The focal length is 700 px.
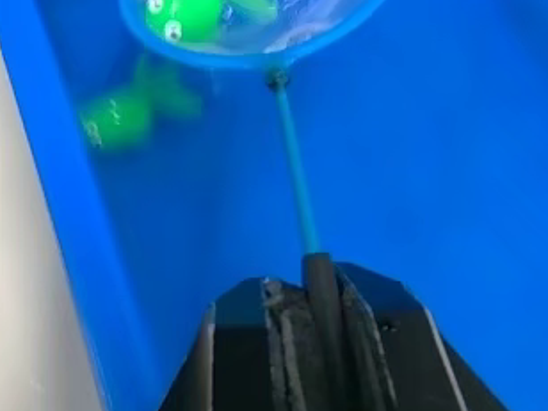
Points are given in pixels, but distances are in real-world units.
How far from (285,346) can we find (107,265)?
0.053 m

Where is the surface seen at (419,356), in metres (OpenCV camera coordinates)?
(0.014, 0.015, 0.068)

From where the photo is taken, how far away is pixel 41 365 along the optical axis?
17.7 centimetres

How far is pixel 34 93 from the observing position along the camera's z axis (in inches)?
5.49

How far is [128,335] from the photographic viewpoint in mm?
110

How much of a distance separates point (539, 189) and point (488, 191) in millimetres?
15

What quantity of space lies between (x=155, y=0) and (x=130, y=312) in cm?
11.0

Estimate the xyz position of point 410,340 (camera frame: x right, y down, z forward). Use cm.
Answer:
(1.4, 1.4, 7.0)

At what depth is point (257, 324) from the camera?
0.074 metres

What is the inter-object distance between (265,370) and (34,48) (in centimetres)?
10.5

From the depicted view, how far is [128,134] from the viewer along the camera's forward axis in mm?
201

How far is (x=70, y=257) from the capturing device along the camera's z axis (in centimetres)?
11.9

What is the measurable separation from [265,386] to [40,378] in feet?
0.421

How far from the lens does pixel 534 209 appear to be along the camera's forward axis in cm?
20.2

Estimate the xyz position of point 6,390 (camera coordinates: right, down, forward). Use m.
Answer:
(-0.068, 0.047, 0.174)

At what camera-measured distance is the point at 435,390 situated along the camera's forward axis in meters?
0.064

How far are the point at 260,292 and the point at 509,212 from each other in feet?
0.446

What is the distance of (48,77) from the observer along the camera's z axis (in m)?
0.142
